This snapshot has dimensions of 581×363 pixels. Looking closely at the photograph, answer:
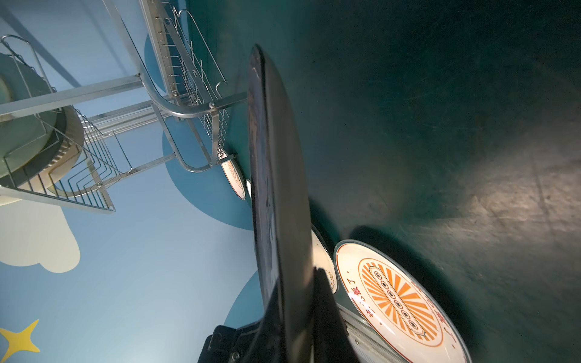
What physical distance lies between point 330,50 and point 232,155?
49.0 centimetres

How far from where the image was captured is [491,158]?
0.128 m

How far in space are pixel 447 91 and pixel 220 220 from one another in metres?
0.810

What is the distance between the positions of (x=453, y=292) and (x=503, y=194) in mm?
114

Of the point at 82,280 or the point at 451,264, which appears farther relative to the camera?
the point at 82,280

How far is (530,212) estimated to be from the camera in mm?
123

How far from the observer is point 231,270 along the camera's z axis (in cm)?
77.8

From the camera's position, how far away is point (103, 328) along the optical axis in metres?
0.613

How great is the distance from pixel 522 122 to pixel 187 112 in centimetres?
34.5

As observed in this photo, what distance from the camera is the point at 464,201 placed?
151 mm

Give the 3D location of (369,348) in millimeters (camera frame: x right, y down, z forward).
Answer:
(156, 341, 405)

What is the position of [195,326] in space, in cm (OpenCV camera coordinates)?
(-33.1, 51.7, 69.7)

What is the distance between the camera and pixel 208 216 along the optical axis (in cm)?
79.0

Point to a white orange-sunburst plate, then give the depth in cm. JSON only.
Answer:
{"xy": [396, 298], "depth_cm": 25.8}

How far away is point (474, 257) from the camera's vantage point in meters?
0.162

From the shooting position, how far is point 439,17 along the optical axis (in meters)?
0.122

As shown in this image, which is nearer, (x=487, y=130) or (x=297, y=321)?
(x=297, y=321)

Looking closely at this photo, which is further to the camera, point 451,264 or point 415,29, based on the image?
point 451,264
